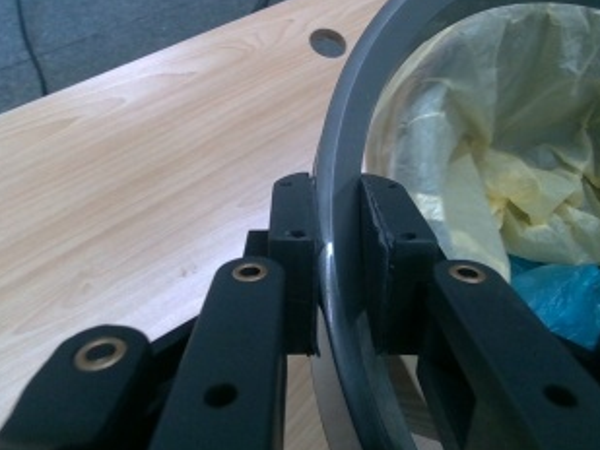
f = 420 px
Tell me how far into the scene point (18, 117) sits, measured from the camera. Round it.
I'd estimate 17 inches.

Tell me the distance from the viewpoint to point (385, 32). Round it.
Looks like 5 inches.

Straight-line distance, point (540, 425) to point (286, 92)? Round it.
19 inches or so.

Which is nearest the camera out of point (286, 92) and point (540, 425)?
Point (540, 425) is closer to the camera.

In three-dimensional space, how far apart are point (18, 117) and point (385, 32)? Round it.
They're about 17 inches apart.

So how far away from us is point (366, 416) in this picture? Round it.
3 inches, roughly.

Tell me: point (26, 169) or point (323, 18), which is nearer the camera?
Point (26, 169) is nearer.

